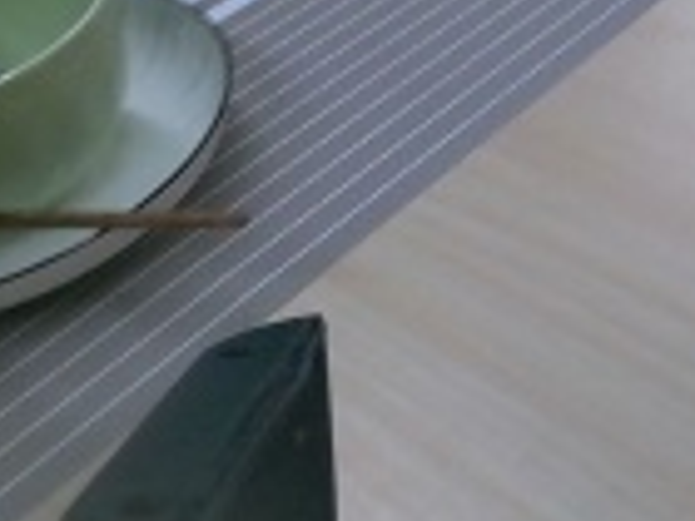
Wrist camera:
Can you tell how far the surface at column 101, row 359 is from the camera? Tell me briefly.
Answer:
The surface at column 101, row 359 appears at a camera distance of 0.353 metres.
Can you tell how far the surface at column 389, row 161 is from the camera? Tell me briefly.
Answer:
The surface at column 389, row 161 appears at a camera distance of 0.395 metres.
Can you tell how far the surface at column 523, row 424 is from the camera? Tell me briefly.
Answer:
The surface at column 523, row 424 appears at a camera distance of 0.299 metres.
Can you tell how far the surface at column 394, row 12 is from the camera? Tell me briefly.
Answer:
The surface at column 394, row 12 appears at a camera distance of 0.468 metres.
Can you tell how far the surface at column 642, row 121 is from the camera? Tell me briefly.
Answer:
The surface at column 642, row 121 appears at a camera distance of 0.383 metres.
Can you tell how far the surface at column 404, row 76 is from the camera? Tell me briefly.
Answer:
The surface at column 404, row 76 appears at a camera distance of 0.432 metres.
